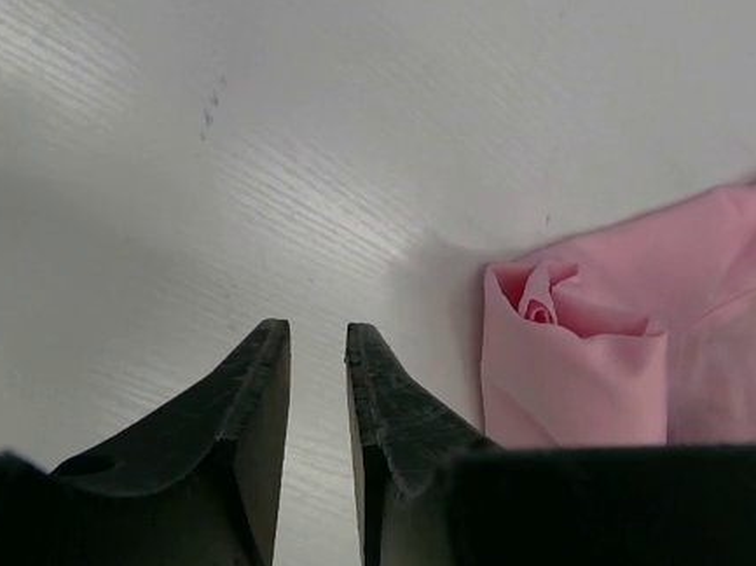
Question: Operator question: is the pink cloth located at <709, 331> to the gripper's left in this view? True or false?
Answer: False.

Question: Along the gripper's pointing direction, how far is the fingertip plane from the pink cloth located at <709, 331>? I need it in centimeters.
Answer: 13.9 centimeters.

